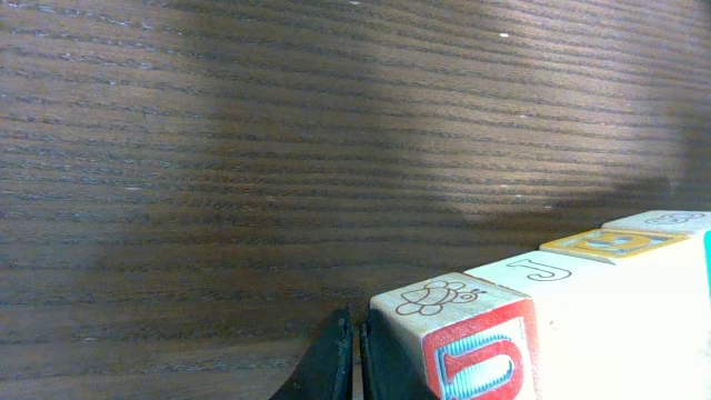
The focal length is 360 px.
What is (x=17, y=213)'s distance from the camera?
0.245 ft

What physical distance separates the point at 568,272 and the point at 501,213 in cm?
2.7

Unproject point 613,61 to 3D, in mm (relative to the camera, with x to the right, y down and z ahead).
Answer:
(95, -51, 132)

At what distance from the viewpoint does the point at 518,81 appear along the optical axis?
0.117 m

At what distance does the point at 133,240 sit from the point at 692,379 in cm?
15.8

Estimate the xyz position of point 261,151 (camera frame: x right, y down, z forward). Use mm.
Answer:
(-24, -12, 91)

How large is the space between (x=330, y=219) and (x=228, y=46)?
50 mm

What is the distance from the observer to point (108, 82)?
0.080 metres

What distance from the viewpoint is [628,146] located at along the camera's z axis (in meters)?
0.134

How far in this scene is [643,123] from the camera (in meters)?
0.137

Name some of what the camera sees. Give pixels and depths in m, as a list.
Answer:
- red block (478, 350): 0.079 m

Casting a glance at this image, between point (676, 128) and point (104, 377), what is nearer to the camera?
point (104, 377)

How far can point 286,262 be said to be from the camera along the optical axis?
0.305ft

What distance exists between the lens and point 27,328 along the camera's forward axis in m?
0.075

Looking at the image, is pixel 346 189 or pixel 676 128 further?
pixel 676 128

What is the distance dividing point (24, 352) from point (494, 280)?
4.33 inches

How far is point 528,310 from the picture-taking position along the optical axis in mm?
83

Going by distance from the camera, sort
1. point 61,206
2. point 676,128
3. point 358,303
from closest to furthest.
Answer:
point 61,206
point 358,303
point 676,128
